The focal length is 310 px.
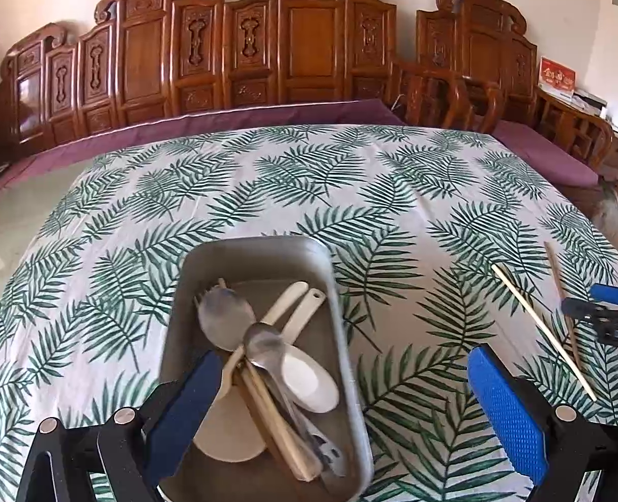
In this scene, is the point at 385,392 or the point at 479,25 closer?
the point at 385,392

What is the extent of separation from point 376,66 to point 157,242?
116.5 centimetres

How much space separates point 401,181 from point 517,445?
43.1 cm

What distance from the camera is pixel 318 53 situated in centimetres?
107.5

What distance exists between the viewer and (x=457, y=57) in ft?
3.586

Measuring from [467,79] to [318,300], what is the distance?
0.872 meters

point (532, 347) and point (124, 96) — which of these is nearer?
point (532, 347)

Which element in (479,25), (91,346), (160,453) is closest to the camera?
(160,453)

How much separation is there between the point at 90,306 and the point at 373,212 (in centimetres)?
35.5

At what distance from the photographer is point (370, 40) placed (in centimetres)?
106.2

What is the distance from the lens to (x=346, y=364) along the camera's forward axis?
0.615ft

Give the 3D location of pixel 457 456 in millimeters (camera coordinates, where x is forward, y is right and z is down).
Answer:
(169, 101, 148)

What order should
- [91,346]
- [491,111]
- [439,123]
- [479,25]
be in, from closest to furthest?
[91,346] < [491,111] < [439,123] < [479,25]

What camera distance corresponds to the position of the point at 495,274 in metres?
0.306

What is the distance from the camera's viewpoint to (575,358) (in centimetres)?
21.4

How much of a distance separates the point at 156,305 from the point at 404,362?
0.234 metres

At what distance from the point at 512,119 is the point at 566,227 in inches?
47.76

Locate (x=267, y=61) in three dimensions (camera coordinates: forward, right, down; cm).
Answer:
(107.4, -18.5, -74.9)

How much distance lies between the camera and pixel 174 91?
1078 millimetres

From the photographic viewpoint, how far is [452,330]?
25.4cm

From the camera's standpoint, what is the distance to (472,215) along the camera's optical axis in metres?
0.390

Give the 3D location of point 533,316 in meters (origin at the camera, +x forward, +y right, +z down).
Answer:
(0.256, 0.229, 0.066)

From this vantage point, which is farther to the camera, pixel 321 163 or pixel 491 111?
pixel 491 111
